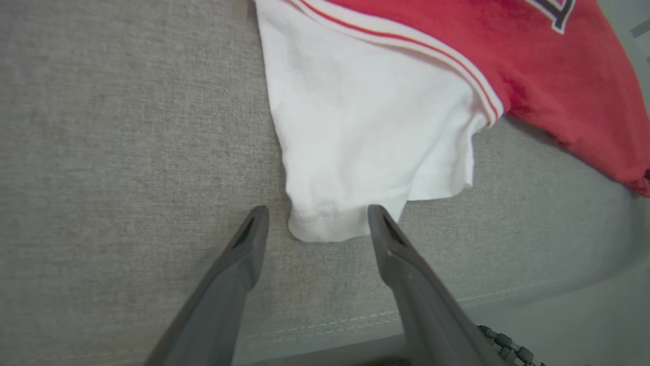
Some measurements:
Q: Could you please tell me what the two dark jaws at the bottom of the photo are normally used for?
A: They are normally used for gripping and picking up objects.
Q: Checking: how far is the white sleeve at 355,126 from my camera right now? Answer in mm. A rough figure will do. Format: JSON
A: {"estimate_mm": 117}
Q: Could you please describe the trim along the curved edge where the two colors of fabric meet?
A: It is a white band with a thin red stripe running along it.
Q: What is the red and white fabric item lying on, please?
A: A gray fabric surface
